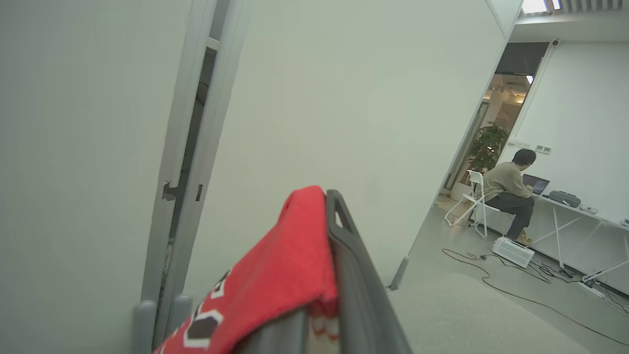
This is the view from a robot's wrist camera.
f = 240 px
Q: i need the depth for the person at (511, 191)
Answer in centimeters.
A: The depth is 265.3 cm.
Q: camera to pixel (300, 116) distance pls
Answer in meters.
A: The depth is 0.534 m.
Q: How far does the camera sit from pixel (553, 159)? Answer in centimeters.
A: Close to 280.4 cm.
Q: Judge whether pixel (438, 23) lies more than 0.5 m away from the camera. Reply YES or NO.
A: YES.
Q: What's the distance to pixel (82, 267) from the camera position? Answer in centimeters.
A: Depth: 39.8 cm.
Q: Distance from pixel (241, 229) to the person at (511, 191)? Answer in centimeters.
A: Roughly 318.1 cm.
